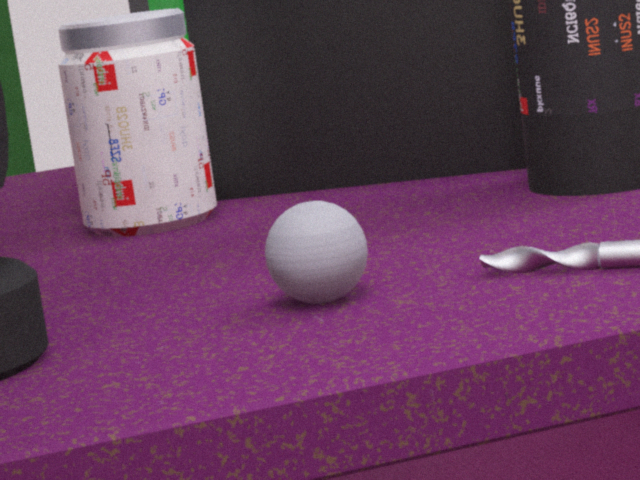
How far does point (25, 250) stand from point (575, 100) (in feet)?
0.96

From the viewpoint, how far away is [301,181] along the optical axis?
0.88 m

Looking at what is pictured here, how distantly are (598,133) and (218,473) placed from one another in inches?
13.23

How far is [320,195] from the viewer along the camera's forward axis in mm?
862

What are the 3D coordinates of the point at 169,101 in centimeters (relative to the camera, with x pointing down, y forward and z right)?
(-7.1, 80.0, -7.7)

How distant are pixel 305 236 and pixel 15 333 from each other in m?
0.11

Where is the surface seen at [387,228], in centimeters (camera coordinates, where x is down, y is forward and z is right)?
(-0.5, 74.2, 3.2)

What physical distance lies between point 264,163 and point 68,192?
17.9 centimetres

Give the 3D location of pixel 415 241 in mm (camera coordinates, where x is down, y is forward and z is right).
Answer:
(1, 703, 43)

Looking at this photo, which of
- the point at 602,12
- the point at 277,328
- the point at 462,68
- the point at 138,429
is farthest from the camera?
the point at 462,68

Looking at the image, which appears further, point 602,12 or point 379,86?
point 379,86

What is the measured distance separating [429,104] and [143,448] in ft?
1.39

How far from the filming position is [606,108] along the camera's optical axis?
0.75 meters

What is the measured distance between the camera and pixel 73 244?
2.660 ft

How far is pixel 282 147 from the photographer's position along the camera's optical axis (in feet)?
2.88

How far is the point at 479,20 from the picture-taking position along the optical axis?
2.783ft

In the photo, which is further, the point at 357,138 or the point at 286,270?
the point at 357,138

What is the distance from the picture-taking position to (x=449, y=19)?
0.85 meters

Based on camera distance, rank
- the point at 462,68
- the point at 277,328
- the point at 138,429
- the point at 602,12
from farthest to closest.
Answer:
the point at 462,68 > the point at 602,12 > the point at 277,328 > the point at 138,429

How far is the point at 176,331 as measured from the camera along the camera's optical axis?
1.947 feet

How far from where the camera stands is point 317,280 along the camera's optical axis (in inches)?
23.20

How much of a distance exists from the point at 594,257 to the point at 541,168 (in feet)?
0.58

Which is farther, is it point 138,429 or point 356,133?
point 356,133
